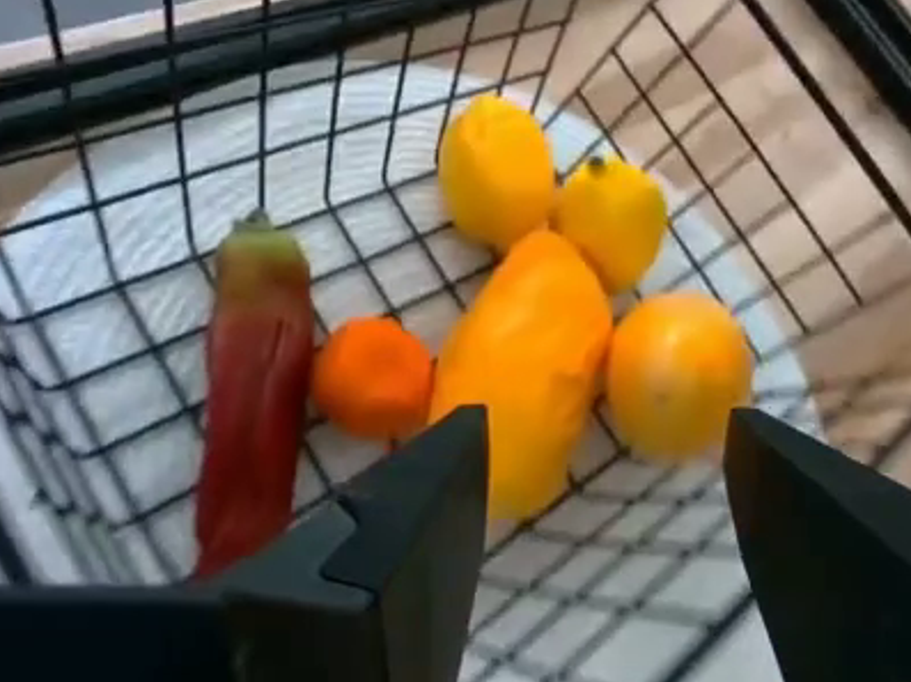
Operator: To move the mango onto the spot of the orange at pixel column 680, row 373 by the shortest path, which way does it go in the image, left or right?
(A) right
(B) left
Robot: (A)
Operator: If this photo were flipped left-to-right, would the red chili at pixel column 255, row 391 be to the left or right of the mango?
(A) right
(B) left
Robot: (A)
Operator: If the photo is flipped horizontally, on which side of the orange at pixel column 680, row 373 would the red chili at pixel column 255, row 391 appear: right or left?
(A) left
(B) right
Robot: (B)
